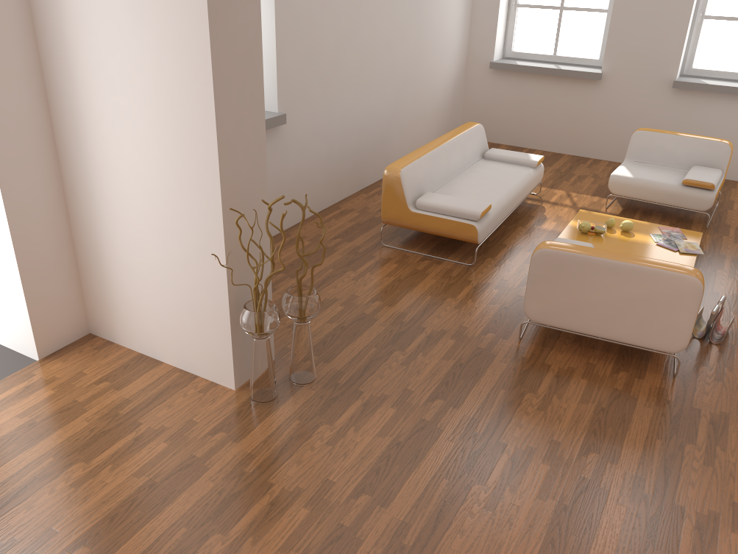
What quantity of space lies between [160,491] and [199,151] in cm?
151

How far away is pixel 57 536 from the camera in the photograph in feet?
8.47

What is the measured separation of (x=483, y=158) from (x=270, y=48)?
2.47 metres

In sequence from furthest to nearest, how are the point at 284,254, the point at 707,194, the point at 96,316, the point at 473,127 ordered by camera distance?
the point at 473,127, the point at 707,194, the point at 284,254, the point at 96,316

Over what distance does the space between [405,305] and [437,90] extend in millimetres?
4080

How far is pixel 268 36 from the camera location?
486 centimetres

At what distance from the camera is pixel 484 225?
16.3 feet

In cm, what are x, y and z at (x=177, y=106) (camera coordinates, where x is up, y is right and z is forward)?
(77, -86, 293)

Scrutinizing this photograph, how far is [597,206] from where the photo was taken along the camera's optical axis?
634cm

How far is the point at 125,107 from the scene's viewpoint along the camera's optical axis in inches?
122

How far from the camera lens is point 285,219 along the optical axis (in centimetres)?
552

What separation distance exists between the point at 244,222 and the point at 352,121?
316 centimetres

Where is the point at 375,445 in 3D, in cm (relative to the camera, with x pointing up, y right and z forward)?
(-81, 3, 312)

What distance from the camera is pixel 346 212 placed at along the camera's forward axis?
5983 millimetres

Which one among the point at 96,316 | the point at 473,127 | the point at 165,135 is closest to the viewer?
the point at 165,135

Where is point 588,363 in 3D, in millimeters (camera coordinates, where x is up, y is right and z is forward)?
(-505, 1287, 3828)

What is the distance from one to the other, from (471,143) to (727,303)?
2692mm

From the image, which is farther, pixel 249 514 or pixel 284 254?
pixel 284 254

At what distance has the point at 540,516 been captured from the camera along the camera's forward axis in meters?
2.75

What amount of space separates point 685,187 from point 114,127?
4853 millimetres

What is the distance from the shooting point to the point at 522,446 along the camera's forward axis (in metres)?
3.15

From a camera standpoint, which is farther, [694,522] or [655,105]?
[655,105]

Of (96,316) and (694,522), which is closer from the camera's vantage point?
(694,522)
